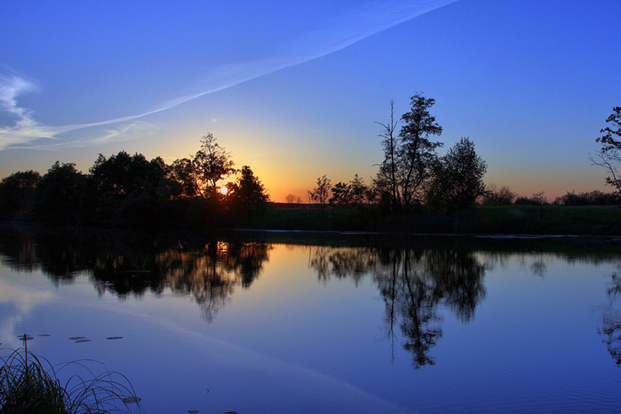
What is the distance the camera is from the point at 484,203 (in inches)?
2719

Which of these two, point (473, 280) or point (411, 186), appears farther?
point (411, 186)

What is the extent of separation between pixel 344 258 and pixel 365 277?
6077 millimetres

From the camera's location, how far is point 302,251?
87.9 ft

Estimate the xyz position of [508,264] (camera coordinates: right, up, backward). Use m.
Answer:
(7.41, -2.14, -19.19)

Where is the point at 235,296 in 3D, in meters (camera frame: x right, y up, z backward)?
(-1.73, -2.10, -12.51)

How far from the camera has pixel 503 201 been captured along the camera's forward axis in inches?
2653

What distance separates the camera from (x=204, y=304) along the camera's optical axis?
11.5 m

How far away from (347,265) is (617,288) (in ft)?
29.8

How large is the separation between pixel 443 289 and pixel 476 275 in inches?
125

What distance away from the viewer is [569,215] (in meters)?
41.5

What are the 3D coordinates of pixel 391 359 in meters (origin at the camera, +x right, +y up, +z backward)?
(1.14, -2.12, -7.28)

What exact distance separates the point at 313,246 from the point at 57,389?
26.2 meters

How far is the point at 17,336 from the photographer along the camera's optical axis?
8.41m

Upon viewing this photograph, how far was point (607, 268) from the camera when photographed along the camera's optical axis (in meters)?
17.8

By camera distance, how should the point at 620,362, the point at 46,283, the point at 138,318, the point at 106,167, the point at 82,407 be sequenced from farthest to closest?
the point at 106,167 → the point at 46,283 → the point at 138,318 → the point at 620,362 → the point at 82,407

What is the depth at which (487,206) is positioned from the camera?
55.5 metres

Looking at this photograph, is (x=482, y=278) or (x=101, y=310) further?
(x=482, y=278)

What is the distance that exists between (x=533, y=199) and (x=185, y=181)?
4220 cm

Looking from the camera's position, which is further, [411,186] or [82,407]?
[411,186]

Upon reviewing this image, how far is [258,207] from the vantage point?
5840cm

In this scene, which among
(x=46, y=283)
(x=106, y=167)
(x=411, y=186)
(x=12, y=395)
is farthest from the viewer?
(x=106, y=167)

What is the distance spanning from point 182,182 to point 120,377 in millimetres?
53974
